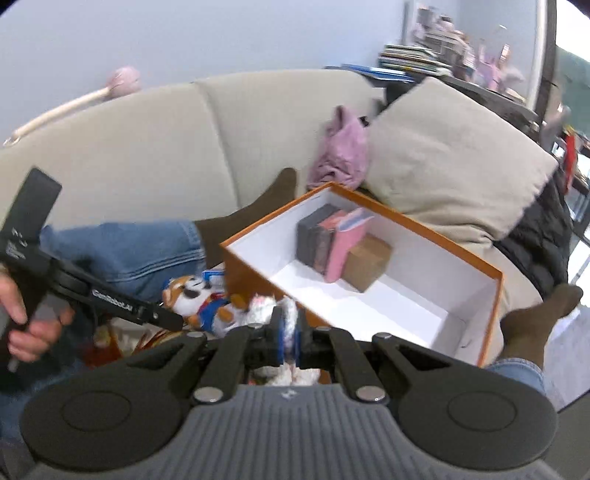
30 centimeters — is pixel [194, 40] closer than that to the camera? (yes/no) No.
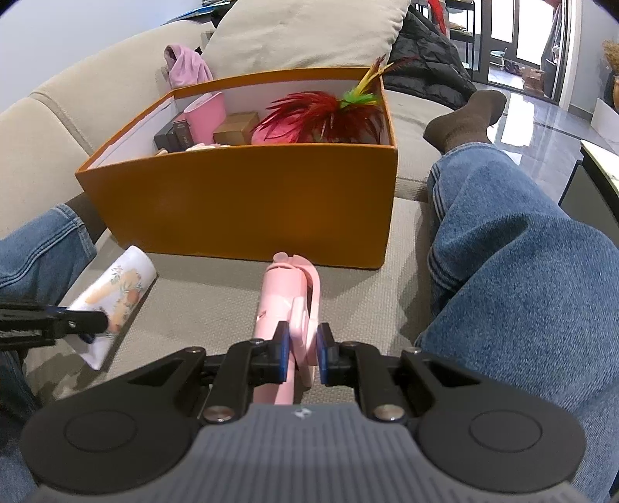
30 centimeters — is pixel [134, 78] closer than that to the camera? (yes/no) No.
